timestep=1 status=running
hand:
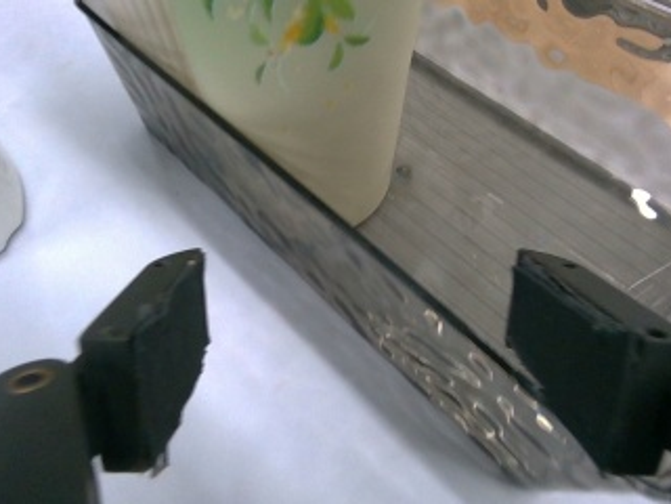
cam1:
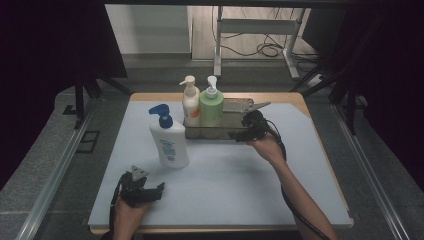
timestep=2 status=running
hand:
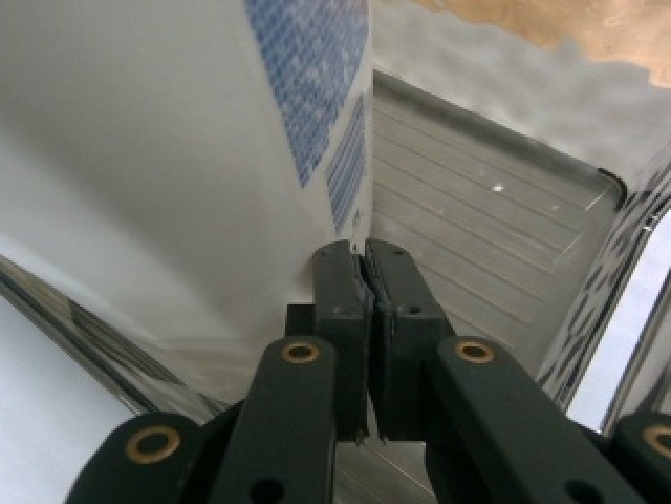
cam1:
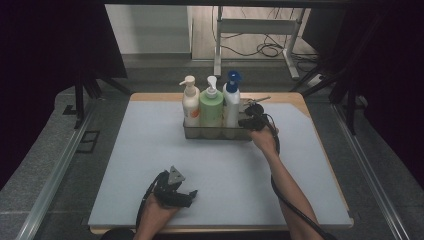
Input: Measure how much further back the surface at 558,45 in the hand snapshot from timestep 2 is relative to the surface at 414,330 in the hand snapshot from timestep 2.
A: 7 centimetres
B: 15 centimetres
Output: A
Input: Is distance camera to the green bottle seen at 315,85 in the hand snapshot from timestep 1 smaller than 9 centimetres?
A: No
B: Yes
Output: A
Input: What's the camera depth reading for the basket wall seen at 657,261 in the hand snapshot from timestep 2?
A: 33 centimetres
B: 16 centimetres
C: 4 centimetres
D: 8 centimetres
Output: B
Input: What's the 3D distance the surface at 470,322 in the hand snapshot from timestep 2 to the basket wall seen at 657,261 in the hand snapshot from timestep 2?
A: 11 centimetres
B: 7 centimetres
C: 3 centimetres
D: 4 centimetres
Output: B
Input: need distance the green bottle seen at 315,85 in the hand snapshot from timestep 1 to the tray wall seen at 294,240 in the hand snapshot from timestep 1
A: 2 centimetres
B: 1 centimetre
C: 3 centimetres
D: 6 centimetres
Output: D
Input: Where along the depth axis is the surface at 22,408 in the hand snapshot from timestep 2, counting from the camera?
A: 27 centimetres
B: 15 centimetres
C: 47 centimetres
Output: B
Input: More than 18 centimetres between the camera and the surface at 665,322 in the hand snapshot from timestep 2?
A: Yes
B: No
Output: B
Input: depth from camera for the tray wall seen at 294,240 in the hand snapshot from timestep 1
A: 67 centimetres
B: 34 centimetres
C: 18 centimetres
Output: C
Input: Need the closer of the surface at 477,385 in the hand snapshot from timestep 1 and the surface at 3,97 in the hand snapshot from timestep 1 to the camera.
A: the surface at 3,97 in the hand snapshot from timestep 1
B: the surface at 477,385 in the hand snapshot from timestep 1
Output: B
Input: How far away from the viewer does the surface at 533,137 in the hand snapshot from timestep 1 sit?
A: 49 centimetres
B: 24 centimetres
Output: B
